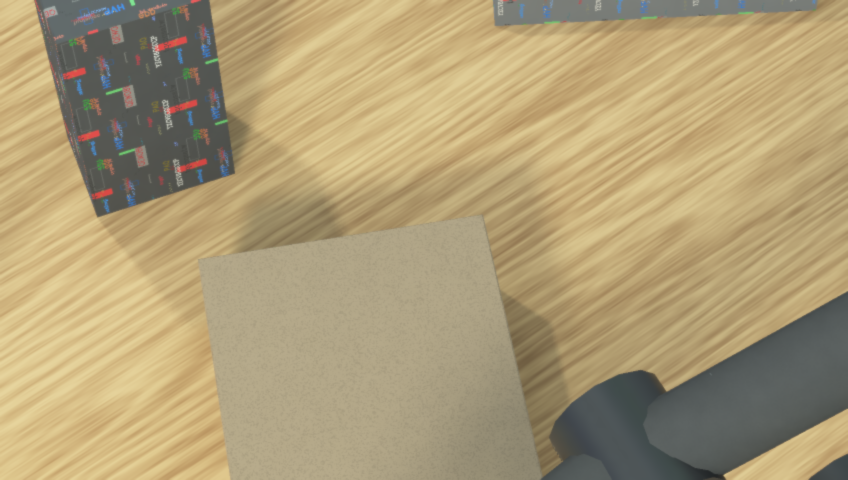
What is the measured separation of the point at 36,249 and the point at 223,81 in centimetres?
15.9

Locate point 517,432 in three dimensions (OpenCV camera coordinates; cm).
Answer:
(4.9, 10.0, 127.5)

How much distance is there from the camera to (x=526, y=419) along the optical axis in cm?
127.9

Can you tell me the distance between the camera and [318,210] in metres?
1.435

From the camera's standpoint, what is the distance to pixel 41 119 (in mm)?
1476

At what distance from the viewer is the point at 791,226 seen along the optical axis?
1422 millimetres

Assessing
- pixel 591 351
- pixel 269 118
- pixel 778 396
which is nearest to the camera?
pixel 778 396

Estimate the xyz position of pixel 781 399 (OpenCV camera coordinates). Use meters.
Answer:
(0.145, 0.065, 0.997)

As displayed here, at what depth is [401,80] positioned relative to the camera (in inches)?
58.50

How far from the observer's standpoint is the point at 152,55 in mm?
1334

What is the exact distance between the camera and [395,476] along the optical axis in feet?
4.142

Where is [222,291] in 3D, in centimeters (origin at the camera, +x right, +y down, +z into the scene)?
(-10.9, 2.8, 132.7)

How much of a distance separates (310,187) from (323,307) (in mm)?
142

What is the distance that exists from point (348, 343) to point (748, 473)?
23.0 centimetres

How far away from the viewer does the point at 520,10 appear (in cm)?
149.5

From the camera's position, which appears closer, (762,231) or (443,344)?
(443,344)

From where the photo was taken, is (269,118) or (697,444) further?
(269,118)

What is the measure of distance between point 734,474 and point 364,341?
0.706ft

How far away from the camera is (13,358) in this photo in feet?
4.541

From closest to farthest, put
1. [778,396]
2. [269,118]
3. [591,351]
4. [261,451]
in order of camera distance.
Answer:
[778,396] < [261,451] < [591,351] < [269,118]

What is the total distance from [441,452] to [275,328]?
11.7 centimetres

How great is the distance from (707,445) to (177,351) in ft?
1.482
